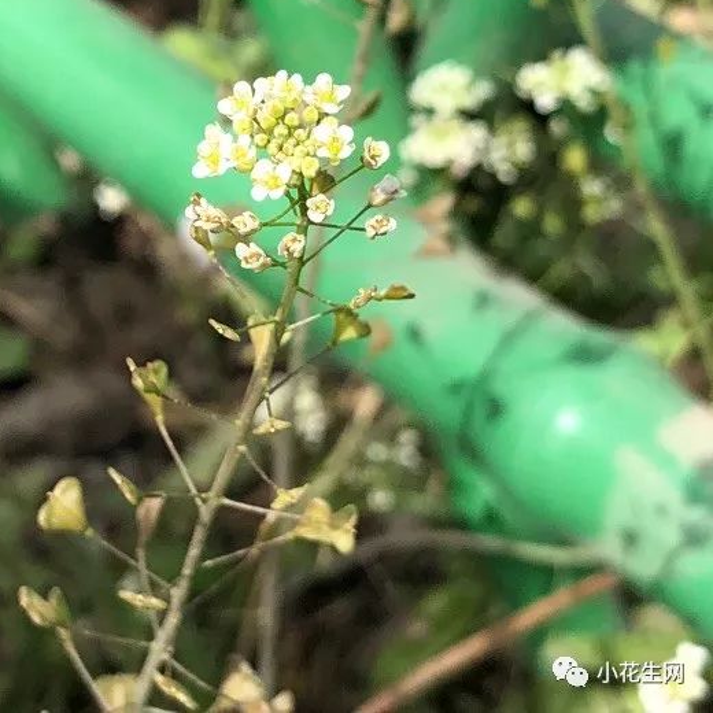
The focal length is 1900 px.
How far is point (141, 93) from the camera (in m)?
0.261
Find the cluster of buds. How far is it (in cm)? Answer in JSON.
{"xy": [284, 163], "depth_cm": 16.5}
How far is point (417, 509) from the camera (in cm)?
31.8
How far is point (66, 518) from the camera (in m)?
0.190
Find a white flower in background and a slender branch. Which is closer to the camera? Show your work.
White flower in background: at (564, 81), depth ≈ 25.2 cm
Slender branch: at (177, 460), depth ≈ 19.0 cm
Depths: 19.0 < 25.2
Closer: slender branch
